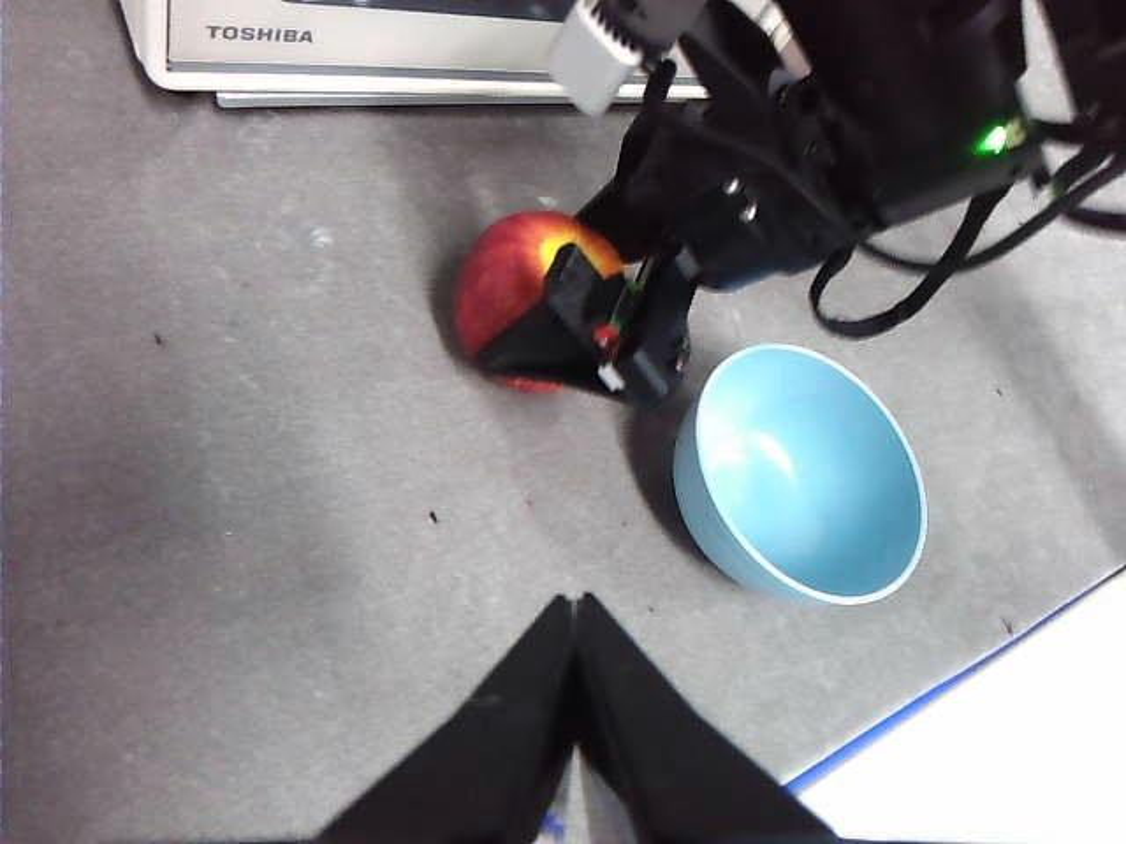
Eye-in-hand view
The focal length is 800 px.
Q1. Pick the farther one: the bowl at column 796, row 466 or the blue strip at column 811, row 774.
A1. the bowl

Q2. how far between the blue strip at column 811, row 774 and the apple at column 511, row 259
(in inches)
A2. ~10.2 inches

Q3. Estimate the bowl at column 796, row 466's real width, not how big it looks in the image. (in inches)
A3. ~4.6 inches

